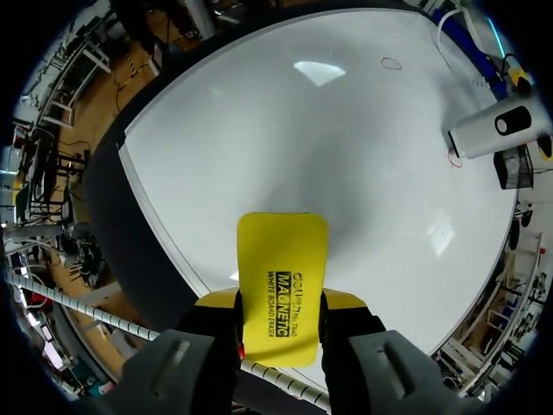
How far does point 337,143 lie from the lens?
16.2cm

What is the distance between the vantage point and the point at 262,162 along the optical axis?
0.164 meters

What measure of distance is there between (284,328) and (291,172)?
0.415 feet

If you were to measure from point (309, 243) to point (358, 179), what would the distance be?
10.3 centimetres

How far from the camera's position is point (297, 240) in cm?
9.2

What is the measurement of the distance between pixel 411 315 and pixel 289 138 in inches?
10.06

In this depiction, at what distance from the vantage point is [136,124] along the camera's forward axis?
0.554ft

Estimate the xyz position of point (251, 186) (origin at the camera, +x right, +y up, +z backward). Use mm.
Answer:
(-27, 23, -164)

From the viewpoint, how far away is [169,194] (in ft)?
0.546

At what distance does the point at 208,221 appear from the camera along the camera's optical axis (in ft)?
0.542

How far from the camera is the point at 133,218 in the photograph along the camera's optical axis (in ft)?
0.551

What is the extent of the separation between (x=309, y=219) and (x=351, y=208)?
0.087 meters

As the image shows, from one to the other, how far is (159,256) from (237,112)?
0.177m

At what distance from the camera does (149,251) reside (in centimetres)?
16.7

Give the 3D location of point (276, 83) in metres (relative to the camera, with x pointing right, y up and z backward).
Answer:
(-0.006, 0.140, -0.164)

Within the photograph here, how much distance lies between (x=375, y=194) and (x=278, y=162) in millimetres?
99

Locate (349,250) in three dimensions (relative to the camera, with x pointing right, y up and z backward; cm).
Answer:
(6.5, -3.7, -16.2)

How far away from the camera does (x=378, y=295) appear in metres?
0.161
